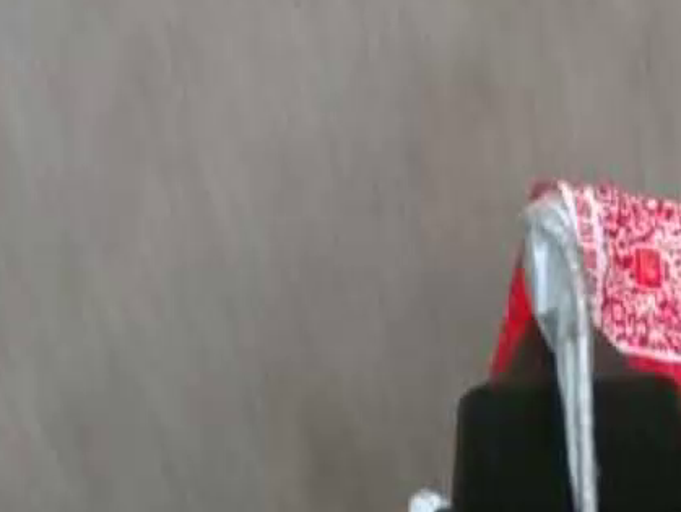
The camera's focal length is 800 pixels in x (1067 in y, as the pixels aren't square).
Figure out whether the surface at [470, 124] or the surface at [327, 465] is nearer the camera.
The surface at [327, 465].
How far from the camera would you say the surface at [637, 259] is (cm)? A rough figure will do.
15 cm.
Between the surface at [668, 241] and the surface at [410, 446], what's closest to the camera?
The surface at [668, 241].
